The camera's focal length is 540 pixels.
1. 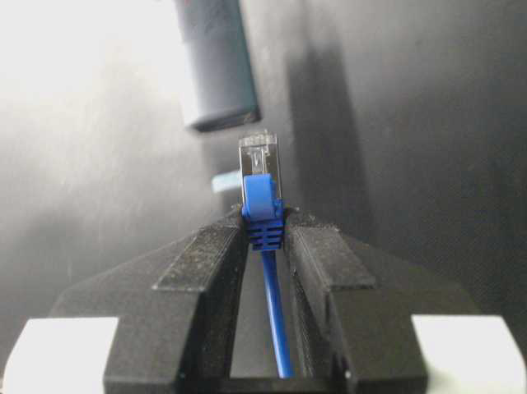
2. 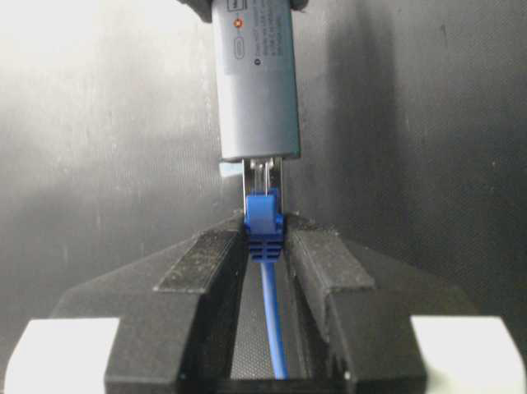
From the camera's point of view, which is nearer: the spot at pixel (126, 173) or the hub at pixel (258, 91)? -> the hub at pixel (258, 91)
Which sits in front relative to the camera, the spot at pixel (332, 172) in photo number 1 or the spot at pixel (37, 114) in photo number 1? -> the spot at pixel (332, 172) in photo number 1
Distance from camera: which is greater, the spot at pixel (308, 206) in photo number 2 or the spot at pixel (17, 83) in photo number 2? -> the spot at pixel (17, 83) in photo number 2
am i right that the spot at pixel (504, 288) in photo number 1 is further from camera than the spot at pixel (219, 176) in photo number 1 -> no
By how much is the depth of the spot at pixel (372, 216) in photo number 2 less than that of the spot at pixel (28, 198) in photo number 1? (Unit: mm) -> 41 mm
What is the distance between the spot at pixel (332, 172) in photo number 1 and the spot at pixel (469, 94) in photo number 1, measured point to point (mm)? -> 65 mm
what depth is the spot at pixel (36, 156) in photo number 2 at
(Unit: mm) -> 247 mm
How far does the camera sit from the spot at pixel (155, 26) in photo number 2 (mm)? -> 249 mm
